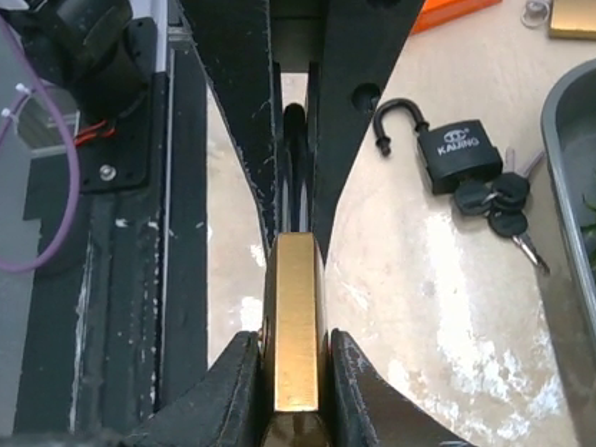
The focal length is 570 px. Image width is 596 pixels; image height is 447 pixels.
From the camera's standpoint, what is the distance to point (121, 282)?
46.1 centimetres

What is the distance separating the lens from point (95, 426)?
1.334 ft

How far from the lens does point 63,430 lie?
1.333 ft

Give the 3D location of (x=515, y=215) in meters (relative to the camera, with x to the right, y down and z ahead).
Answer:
(0.165, -0.006, 0.430)

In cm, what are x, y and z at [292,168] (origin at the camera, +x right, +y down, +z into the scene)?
(-0.1, -1.6, 17.1)

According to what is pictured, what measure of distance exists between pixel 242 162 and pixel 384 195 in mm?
309

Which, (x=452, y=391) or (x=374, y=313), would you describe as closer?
(x=452, y=391)

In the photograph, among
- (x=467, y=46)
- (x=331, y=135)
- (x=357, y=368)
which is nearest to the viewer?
(x=357, y=368)

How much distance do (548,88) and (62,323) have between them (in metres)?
0.448

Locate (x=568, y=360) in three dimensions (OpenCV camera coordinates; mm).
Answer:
(187, 94, 379)

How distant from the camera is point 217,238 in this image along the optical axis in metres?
0.471

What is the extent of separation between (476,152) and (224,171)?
0.211 metres

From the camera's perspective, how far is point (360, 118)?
15.8 cm

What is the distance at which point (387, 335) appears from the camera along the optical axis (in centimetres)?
40.8

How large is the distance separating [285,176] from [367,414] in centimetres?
9.7

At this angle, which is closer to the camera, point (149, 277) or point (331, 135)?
point (331, 135)

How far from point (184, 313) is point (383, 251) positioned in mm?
164

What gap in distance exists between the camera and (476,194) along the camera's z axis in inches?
16.92

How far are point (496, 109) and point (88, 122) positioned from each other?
0.366 metres

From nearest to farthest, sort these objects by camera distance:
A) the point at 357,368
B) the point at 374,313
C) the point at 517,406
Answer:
the point at 357,368 < the point at 517,406 < the point at 374,313

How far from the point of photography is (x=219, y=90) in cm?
14.9

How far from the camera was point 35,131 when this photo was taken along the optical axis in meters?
0.550

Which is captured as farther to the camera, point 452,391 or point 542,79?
point 542,79
